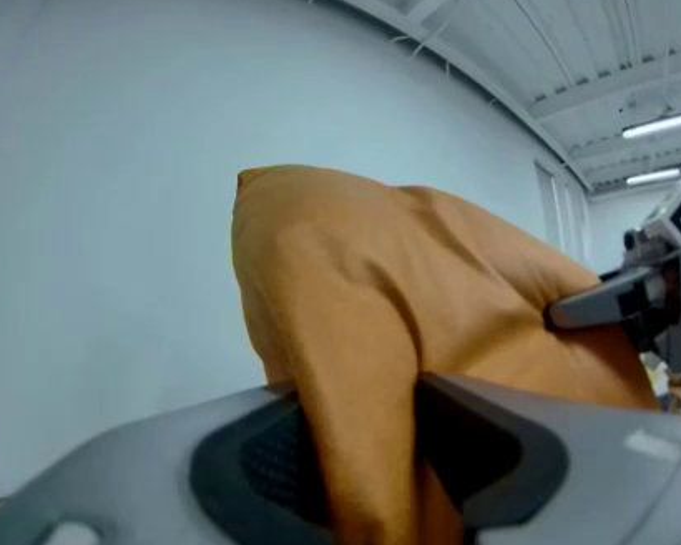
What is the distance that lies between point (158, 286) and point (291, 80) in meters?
0.964

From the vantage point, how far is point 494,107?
1786 millimetres

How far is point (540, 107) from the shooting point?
68.97 inches

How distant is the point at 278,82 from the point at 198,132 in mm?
410

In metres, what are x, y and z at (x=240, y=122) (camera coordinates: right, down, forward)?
(-0.389, -0.556, 0.823)

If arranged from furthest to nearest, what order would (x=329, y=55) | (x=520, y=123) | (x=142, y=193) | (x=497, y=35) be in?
1. (x=520, y=123)
2. (x=497, y=35)
3. (x=329, y=55)
4. (x=142, y=193)

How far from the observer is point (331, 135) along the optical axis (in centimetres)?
100.5

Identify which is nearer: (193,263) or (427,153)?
(193,263)

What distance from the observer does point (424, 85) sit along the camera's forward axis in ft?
4.320

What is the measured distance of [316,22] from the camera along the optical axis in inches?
37.74

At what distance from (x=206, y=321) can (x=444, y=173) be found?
4.650 feet

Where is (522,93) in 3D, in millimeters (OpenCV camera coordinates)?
(1747, -1732, 1712)

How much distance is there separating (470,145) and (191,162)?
1727 mm

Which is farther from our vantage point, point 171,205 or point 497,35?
point 497,35

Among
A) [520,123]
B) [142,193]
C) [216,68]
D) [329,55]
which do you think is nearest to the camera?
[142,193]

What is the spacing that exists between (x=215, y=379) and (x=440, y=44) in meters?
2.121

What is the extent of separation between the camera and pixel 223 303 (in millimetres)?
801

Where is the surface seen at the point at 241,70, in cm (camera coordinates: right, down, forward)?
(-42.2, -80.8, 81.2)

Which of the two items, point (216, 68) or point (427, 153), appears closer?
point (216, 68)

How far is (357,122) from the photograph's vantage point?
1.070 metres

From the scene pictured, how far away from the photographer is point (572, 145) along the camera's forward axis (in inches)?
98.26

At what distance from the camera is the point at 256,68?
840 millimetres

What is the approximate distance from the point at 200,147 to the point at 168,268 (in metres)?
0.425
